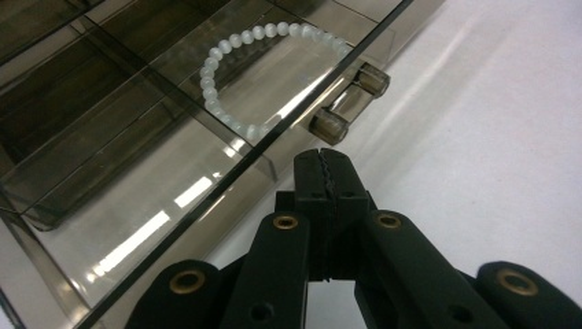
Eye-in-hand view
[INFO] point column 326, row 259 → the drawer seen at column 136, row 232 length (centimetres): 11
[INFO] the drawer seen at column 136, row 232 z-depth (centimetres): 14
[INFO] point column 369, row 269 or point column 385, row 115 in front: point column 369, row 269
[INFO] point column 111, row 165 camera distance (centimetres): 15
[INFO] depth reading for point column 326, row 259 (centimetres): 8
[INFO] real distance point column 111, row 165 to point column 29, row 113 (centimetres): 8
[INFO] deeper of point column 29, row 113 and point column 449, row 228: point column 29, row 113
